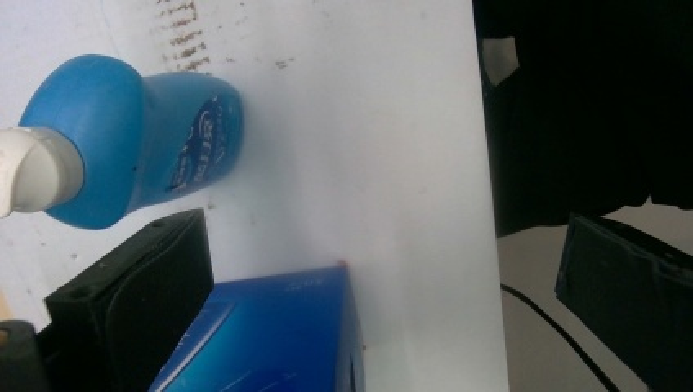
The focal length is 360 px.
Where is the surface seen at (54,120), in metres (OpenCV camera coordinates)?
(-0.122, -0.032, 0.147)

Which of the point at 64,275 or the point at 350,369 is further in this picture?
the point at 64,275

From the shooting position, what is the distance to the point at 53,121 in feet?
0.482

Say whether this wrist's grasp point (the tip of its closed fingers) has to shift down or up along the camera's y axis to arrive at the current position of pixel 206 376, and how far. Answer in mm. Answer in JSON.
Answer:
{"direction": "down", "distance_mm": 103}

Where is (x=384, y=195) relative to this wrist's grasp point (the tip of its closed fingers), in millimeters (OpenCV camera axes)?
(25, -9, 211)

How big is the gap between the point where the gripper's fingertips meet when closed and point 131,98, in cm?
13.2

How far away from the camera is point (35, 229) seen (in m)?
0.349

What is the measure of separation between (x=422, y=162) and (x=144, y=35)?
263mm

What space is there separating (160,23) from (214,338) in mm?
260

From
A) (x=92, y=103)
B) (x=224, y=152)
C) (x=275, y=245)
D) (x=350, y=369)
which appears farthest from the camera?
(x=275, y=245)

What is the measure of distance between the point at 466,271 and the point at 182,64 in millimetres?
320

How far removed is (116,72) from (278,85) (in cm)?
15.5

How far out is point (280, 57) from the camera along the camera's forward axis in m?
0.300

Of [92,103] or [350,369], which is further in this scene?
[350,369]

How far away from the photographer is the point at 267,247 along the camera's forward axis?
34.2 centimetres

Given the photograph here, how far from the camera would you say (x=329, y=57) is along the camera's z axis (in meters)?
0.298

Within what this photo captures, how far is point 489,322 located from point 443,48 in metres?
0.264

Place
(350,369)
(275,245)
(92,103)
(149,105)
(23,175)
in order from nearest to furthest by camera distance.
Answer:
(23,175) < (92,103) < (149,105) < (350,369) < (275,245)

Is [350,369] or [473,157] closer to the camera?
[350,369]

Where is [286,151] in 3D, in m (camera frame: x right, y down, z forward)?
(-0.054, -0.041, 0.319)

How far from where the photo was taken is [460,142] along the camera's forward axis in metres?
0.311

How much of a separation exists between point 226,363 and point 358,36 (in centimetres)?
26.3

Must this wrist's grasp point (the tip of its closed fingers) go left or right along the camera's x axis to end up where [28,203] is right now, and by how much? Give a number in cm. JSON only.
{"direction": "left", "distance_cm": 13.0}

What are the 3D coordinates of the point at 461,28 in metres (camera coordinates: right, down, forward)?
(0.094, -0.138, 0.289)

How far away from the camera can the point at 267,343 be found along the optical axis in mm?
238

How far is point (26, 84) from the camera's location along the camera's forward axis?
0.315 m

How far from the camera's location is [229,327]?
26.7 cm
